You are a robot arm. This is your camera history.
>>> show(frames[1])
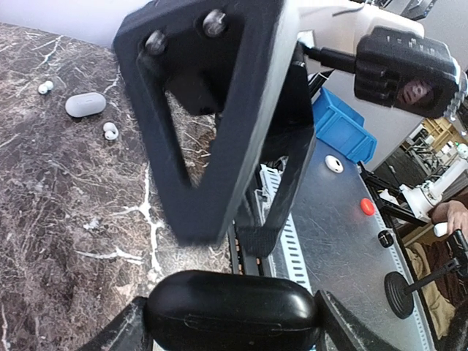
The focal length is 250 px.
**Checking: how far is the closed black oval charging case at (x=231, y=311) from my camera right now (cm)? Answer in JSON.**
{"answer_cm": 7.5}

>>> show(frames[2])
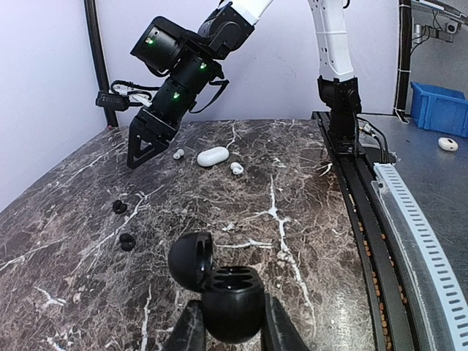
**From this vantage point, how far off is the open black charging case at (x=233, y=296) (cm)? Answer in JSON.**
{"answer_cm": 7.6}

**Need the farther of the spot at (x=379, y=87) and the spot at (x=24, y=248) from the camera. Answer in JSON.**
{"answer": "spot at (x=379, y=87)"}

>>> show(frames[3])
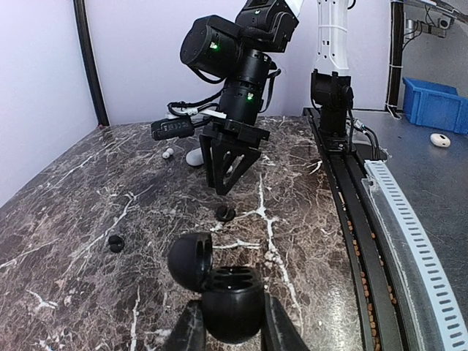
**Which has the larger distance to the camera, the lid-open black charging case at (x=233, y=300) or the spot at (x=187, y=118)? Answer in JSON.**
{"answer": "spot at (x=187, y=118)"}

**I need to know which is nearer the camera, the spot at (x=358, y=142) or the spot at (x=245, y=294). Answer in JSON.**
{"answer": "spot at (x=245, y=294)"}

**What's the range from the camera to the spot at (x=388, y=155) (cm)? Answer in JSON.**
{"answer_cm": 45.2}

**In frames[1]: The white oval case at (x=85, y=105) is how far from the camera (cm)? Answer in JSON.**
{"answer_cm": 32.2}

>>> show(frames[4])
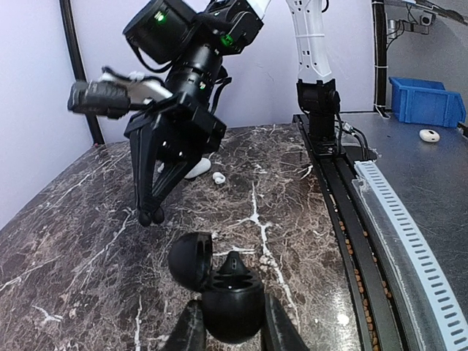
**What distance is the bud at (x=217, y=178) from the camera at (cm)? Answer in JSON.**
{"answer_cm": 46.9}

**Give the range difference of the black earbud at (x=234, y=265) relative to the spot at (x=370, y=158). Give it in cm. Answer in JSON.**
{"answer_cm": -36.7}

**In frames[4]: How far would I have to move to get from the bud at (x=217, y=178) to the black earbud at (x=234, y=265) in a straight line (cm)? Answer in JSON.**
{"answer_cm": 37.9}

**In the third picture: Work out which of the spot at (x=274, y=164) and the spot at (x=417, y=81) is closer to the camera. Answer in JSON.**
{"answer": "spot at (x=274, y=164)"}

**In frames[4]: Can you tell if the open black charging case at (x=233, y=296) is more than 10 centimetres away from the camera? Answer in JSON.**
{"answer": false}

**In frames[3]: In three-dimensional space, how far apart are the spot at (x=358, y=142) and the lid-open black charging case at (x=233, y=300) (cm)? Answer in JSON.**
{"answer_cm": 53.4}

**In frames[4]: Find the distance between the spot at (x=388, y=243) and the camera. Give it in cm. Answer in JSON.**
{"answer_cm": 27.1}

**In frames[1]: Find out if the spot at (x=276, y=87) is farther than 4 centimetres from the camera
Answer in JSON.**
{"answer": true}

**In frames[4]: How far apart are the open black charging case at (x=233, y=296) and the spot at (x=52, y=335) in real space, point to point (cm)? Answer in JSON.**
{"answer_cm": 29.9}

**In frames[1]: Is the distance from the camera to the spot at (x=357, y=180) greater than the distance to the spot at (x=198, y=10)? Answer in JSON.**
{"answer": true}

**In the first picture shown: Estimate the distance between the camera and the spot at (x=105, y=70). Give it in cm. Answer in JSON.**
{"answer_cm": 43.2}

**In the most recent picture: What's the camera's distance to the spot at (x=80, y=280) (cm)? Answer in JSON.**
{"answer_cm": 29.3}

